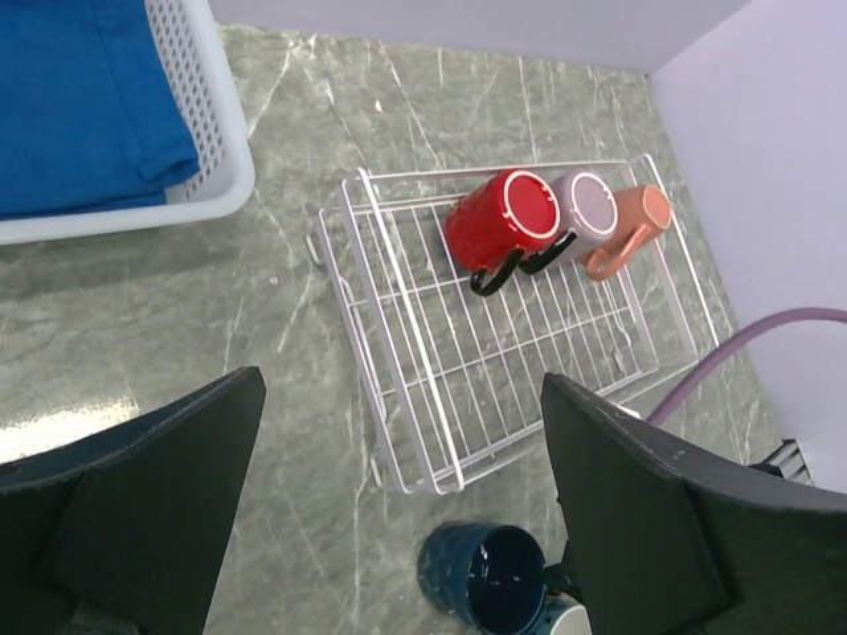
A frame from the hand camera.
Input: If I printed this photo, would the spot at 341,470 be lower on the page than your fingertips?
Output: yep
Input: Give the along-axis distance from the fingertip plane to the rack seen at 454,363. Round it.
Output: 24 centimetres
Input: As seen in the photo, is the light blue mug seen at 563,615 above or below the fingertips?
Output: below
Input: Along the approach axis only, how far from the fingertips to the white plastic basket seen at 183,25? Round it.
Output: 35 centimetres
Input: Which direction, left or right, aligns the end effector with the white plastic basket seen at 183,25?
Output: left
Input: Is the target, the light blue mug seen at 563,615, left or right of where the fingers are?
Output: right
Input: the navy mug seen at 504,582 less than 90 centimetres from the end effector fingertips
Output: yep
